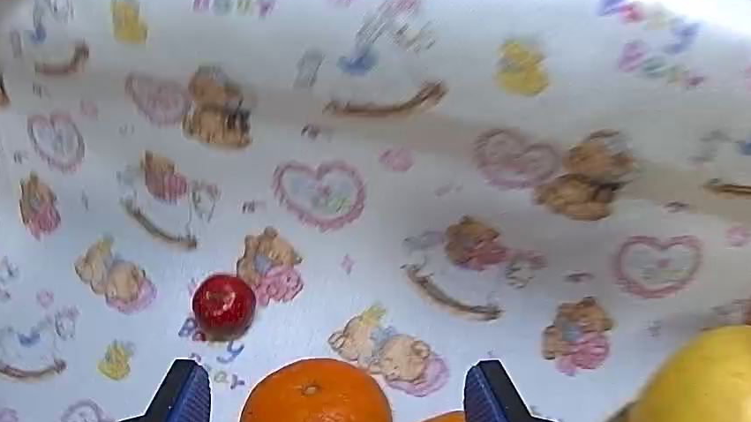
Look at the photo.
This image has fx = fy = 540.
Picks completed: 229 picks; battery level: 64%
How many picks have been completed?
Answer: 229 picks have been completed.
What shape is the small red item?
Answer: It is round, like a little ball.
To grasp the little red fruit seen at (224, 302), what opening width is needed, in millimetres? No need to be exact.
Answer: approximately 27 mm
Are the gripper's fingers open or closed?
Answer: Open, with a gap between them
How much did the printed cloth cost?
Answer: The photo can't show what the cloth cost, so I can't tell.
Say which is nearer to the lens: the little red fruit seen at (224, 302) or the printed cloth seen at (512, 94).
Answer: the printed cloth
